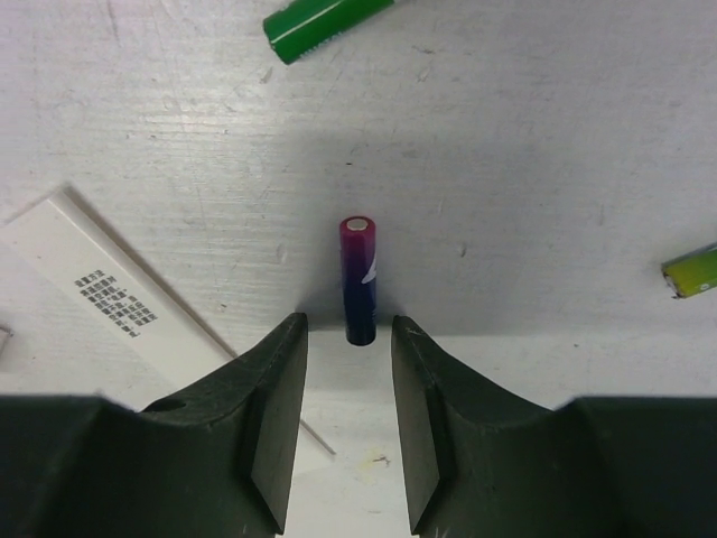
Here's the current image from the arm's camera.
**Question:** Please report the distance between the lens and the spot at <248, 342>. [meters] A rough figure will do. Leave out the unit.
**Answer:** 0.16

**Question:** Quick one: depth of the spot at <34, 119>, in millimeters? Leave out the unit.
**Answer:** 112

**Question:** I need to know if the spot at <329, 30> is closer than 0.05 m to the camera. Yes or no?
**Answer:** No.

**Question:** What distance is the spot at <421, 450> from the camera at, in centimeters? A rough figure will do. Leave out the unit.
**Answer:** 8

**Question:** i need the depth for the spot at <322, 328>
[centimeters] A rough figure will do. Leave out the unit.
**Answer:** 15

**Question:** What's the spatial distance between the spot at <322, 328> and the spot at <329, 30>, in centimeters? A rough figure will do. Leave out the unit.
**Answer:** 9

